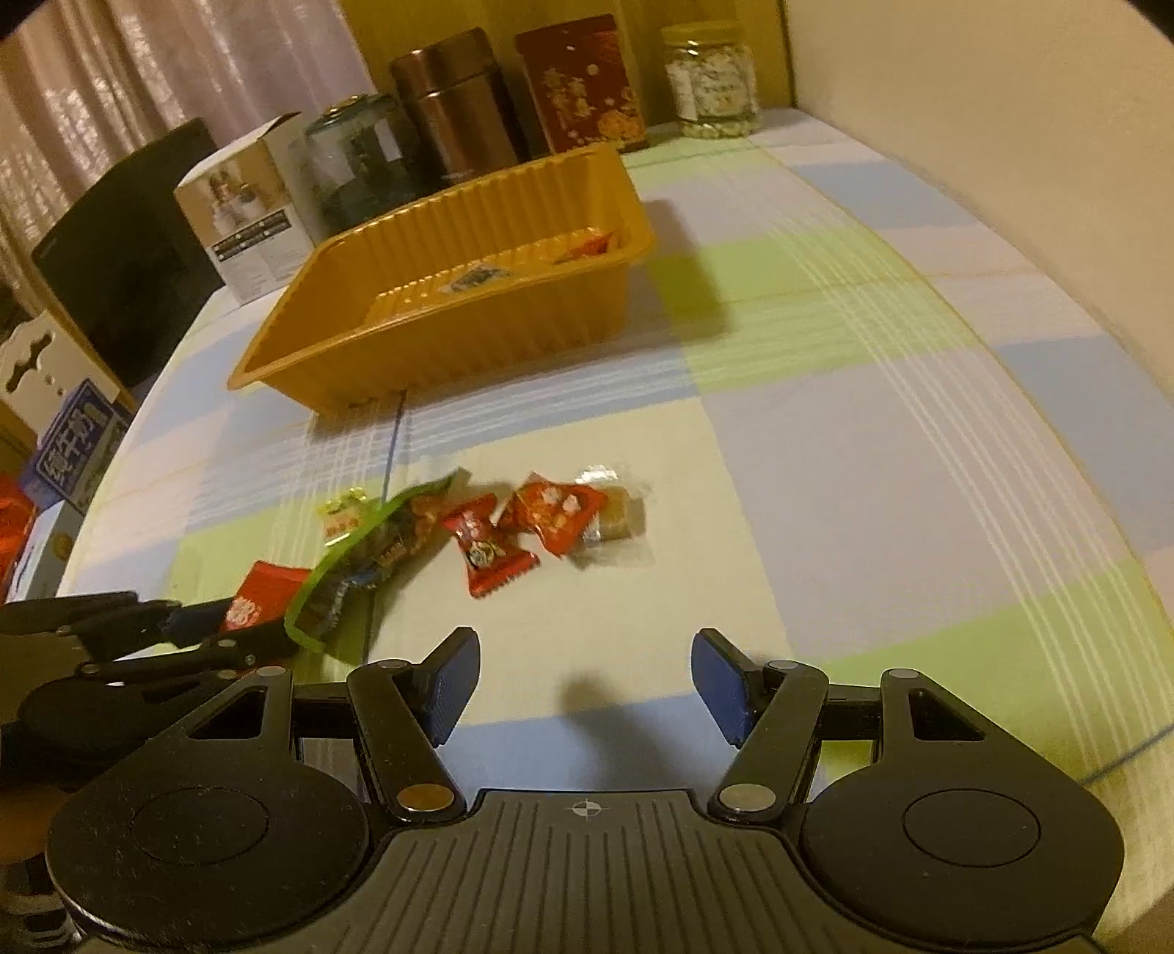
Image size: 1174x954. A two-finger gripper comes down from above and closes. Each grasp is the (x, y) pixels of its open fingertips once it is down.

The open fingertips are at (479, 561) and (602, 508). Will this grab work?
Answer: No

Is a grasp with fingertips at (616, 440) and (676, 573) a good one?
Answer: No

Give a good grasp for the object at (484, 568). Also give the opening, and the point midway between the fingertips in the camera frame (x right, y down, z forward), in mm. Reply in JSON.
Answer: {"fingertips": [[525, 476], [556, 607]], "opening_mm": 71, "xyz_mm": [-21, 12, 232]}

